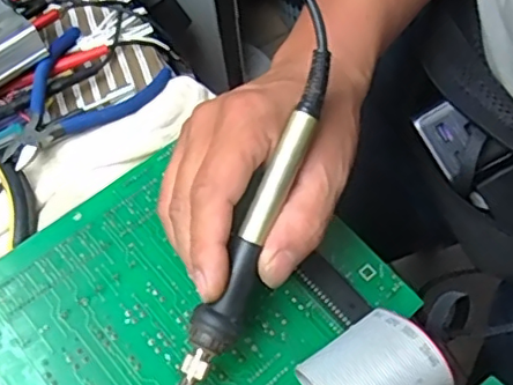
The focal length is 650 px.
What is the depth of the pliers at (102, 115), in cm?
41.5
